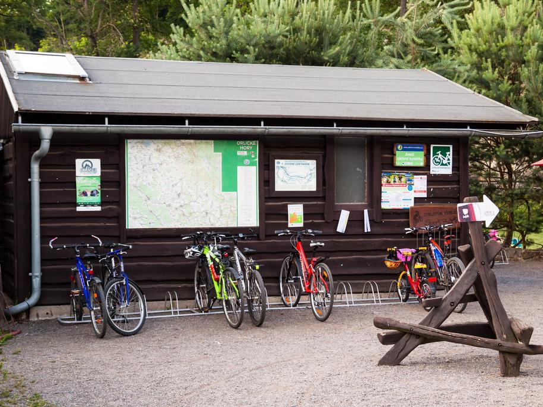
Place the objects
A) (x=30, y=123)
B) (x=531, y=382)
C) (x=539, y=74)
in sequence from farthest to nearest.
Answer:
(x=539, y=74), (x=30, y=123), (x=531, y=382)

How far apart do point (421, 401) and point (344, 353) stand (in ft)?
6.72

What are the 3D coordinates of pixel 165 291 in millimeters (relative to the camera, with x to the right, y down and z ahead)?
(-1503, 1256, 10271)

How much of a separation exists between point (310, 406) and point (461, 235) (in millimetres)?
6735

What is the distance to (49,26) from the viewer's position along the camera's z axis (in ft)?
89.0

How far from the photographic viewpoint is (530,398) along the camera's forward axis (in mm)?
5530

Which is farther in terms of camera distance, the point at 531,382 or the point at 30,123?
the point at 30,123

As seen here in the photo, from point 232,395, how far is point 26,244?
490 centimetres

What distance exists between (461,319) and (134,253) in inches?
179

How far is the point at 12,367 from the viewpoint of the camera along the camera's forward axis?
699cm

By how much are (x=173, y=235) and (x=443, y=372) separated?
4.90 meters

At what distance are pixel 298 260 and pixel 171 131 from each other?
248 centimetres

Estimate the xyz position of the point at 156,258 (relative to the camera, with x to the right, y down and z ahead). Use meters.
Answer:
(-1.64, 0.79, 10.25)

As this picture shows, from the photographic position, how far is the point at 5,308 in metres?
9.17

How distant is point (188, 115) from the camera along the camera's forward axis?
9852mm

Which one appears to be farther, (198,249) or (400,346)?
(198,249)

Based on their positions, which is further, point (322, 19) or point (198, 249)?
point (322, 19)

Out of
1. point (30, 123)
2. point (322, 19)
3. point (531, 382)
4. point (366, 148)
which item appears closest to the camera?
point (531, 382)

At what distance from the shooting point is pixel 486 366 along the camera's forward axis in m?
6.72

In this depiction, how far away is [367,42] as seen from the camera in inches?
835

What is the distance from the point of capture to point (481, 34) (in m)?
17.6

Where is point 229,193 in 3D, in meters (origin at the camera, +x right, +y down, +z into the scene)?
(-0.61, -0.15, 10.48)

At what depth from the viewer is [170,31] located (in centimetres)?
3306
